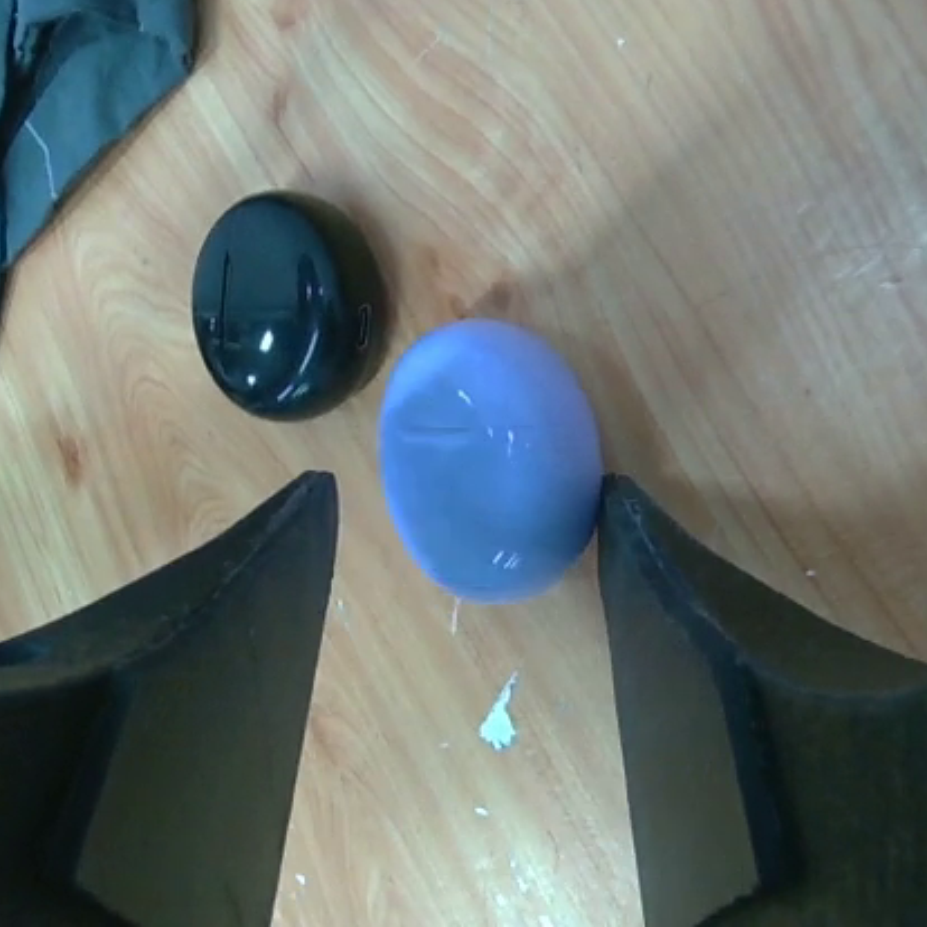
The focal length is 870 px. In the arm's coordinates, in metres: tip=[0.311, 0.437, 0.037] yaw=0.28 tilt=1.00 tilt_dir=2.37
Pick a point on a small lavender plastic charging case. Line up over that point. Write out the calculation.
Small lavender plastic charging case: pixel (493, 469)
Spot straight below the gripper: (466, 498)
Gap right in the picture: about 0.011 m
Gap up in the picture: about 0.007 m
Picture right, in the arm's axes = (cos(yaw), sin(yaw)) = (cos(0.28), sin(0.28)) = (0.961, 0.276)
Picture up, in the arm's axes = (-sin(yaw), cos(yaw)) = (-0.276, 0.961)
Move = gap right * picture right + gap up * picture up = 0.011 * (0.961, 0.276) + 0.007 * (-0.276, 0.961) = (0.009, 0.010) m
New position = tip + move = (0.311, 0.437) + (0.009, 0.010) = (0.320, 0.447) m
Distance to move = sqrt(0.009^2 + 0.010^2) = 0.013 m
Lined up already (within 0.02 m)? 0.013 < 0.02, so yes
